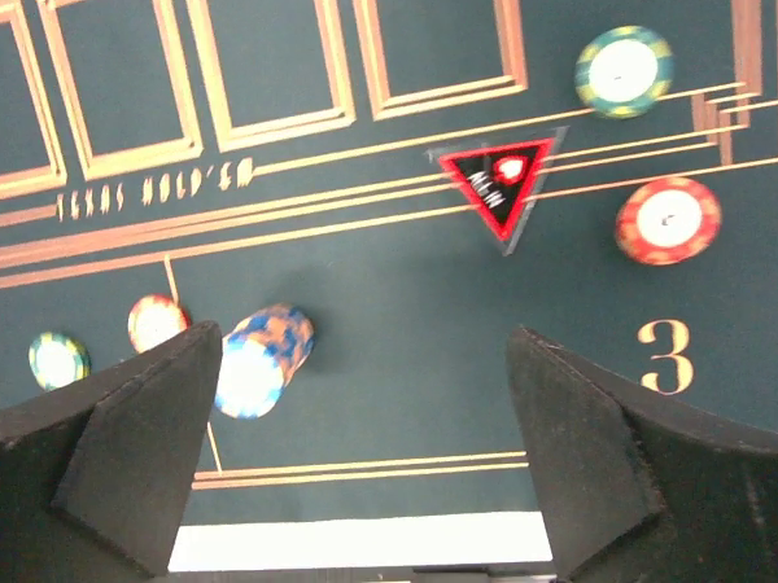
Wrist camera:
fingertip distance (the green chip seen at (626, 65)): 19.1cm
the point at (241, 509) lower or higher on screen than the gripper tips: lower
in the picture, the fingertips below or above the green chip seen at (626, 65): below
